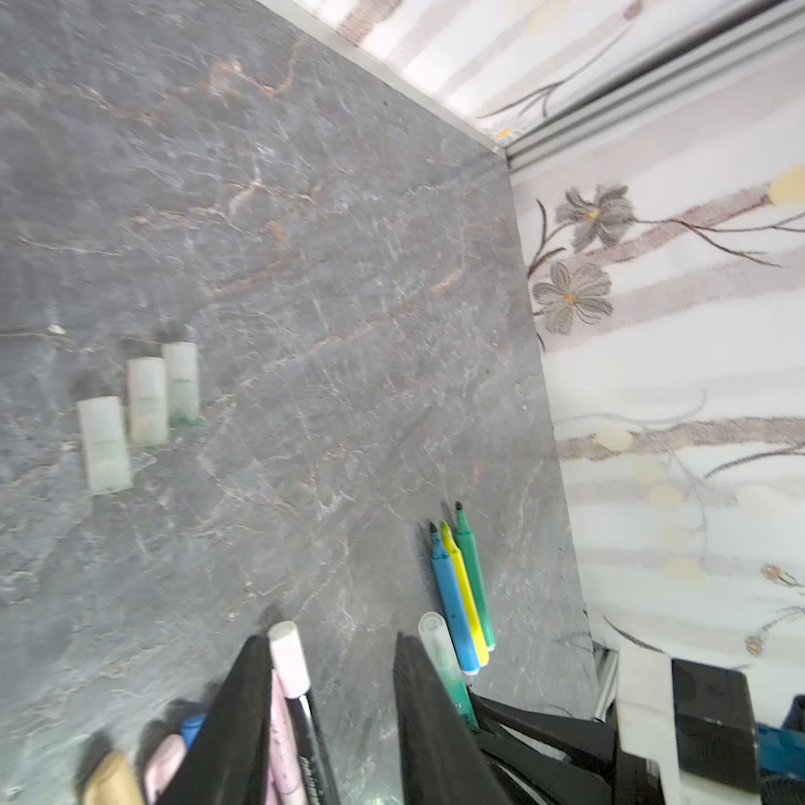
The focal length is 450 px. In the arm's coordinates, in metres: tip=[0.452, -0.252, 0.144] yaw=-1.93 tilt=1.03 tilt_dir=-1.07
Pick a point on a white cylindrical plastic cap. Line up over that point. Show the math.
White cylindrical plastic cap: at (284, 635)
Going straight down, the gripper lands at: (332, 658)
Error right in the image ≈ 0.093 m (measured parallel to the ground, though from here the point appears left of the landing spot)
Error up in the image ≈ -0.028 m (measured parallel to the ground, though from here the point appears above the landing spot)
Image right, in the arm's axes = (cos(yaw), sin(yaw)) = (cos(-1.93), sin(-1.93)) = (-0.352, -0.936)
Image up, in the arm's axes = (-sin(yaw), cos(yaw)) = (0.936, -0.352)
Move = error right × image right + error up × image up = 0.093 × (-0.352, -0.936) + (-0.028) × (0.936, -0.352) = (-0.059, -0.077) m
New position = tip + move = (0.452, -0.252) + (-0.059, -0.077) = (0.393, -0.329) m
Distance to move = √((-0.059)² + (-0.077)²) = 0.097 m
Lined up before the move (within 0.02 m)? 0.097 ≥ 0.02, so no
